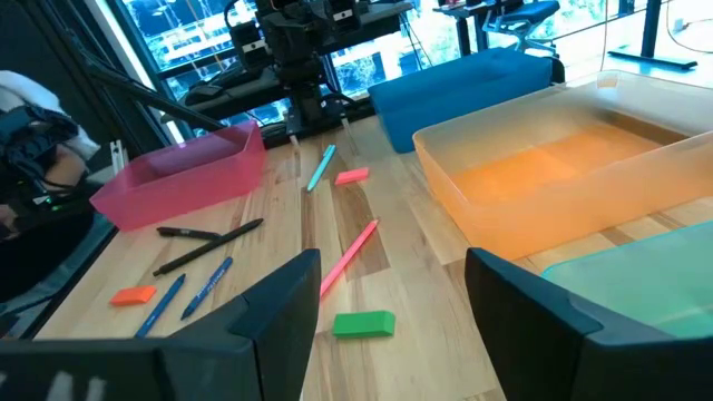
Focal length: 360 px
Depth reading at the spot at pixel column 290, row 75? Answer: Approximately 66.3 centimetres
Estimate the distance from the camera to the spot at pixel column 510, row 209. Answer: Approximately 27.2 centimetres
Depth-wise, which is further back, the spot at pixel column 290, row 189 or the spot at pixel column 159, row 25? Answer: The spot at pixel column 159, row 25
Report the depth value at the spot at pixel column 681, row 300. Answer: Approximately 23.6 centimetres
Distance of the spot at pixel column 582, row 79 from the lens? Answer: Approximately 44.6 centimetres
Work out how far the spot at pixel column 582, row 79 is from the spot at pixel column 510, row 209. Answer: Approximately 28.4 centimetres
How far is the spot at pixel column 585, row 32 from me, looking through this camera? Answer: Approximately 341.0 centimetres
